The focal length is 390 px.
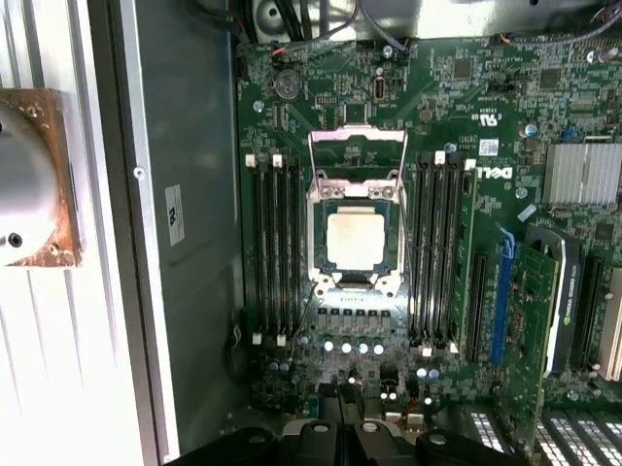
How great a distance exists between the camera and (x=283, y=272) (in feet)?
1.030

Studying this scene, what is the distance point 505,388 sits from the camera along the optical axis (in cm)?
28.6

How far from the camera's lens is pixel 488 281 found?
29.8 centimetres

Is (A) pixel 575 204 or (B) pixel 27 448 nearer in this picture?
(A) pixel 575 204

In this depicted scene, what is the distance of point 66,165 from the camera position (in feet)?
1.101

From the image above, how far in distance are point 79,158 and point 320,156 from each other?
0.216 meters

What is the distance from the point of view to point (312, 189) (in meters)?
0.295

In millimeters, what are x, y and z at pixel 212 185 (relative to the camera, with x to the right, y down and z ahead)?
(-64, -34, 253)

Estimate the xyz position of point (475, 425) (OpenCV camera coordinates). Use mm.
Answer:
(129, 146, 297)

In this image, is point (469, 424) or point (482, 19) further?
point (469, 424)

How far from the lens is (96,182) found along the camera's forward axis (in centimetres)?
34.0

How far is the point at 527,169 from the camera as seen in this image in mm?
276

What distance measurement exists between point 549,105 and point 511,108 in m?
0.025

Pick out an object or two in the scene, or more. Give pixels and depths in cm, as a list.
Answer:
- cpu cover (357, 132): 26.2 cm

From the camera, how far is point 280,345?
30.8 centimetres

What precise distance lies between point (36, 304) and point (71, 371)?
76 mm

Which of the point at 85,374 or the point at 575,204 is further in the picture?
the point at 85,374

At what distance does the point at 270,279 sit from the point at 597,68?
277 millimetres
